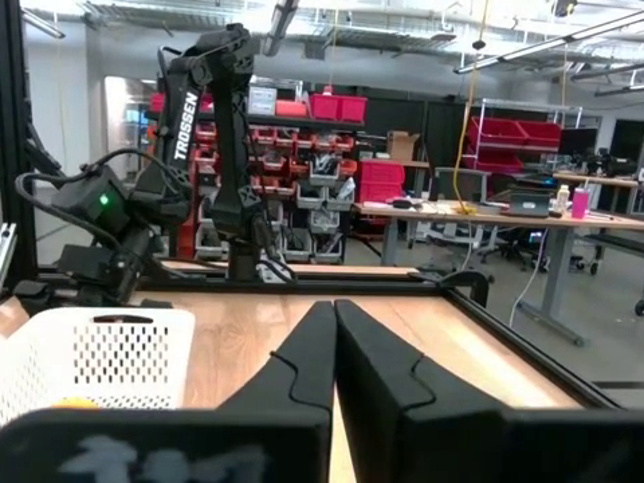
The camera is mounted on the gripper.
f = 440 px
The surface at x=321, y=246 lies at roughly 236.8 centimeters from the camera.
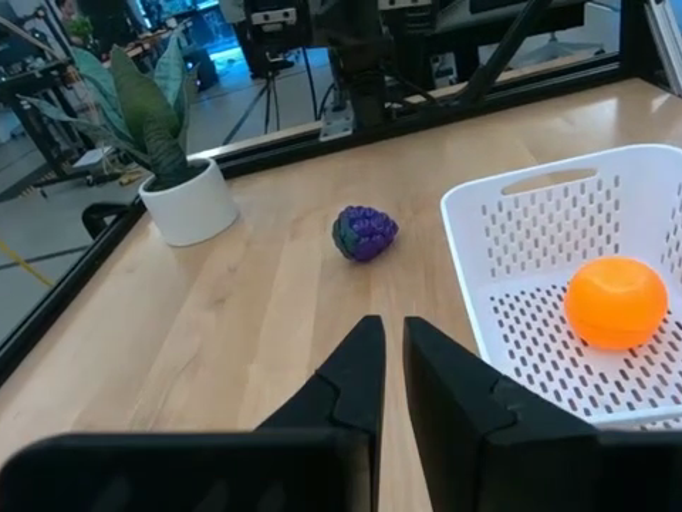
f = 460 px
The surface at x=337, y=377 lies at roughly 7.4 centimeters from the camera.
